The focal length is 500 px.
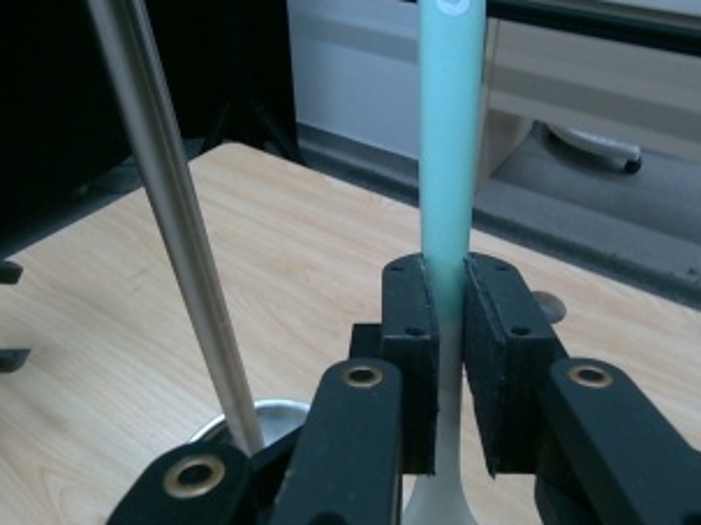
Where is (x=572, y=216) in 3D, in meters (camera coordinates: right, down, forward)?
(0.758, -0.158, 1.644)

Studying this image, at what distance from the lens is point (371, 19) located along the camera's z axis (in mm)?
1563

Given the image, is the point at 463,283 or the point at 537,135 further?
the point at 537,135

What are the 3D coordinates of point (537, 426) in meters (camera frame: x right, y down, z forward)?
(0.029, 0.026, 0.076)

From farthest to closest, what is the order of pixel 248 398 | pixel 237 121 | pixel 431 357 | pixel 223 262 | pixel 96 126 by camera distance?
pixel 237 121
pixel 96 126
pixel 223 262
pixel 248 398
pixel 431 357

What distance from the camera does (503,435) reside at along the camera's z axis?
78 millimetres

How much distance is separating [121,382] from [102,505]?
113mm

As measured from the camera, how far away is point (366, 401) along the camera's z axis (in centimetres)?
6.4

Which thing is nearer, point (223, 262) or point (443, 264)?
point (443, 264)

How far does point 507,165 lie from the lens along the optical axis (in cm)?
190.7

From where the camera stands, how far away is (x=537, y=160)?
6.332ft

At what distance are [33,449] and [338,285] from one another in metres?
0.30

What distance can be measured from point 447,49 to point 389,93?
5.523 feet

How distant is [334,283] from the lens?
561 mm

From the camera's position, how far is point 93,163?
63.70 inches

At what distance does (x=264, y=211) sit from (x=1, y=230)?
117.5 centimetres

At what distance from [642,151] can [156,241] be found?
1.98 meters

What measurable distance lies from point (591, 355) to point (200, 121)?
1.71m

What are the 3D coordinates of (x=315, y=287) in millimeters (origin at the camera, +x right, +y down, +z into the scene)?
(-36, 28, 556)

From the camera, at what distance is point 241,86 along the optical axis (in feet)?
5.42

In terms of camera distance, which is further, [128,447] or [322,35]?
[322,35]

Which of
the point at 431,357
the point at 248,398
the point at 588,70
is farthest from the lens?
the point at 588,70

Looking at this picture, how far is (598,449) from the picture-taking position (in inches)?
2.08
